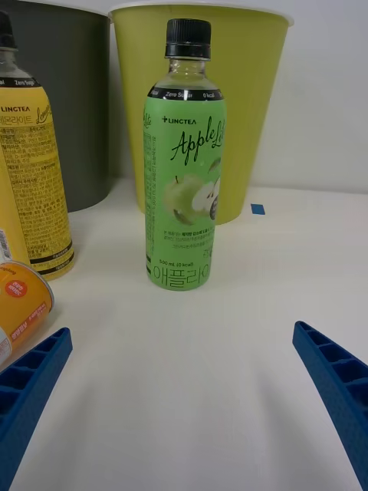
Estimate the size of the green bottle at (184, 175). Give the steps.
True size ≈ 20.3 cm
Edge pixels: (184, 19), (184, 289)
Size in the image = 289 − 19 = 270 px
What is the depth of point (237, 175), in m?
0.377
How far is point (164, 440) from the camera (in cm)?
16.7
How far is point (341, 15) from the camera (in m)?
0.400
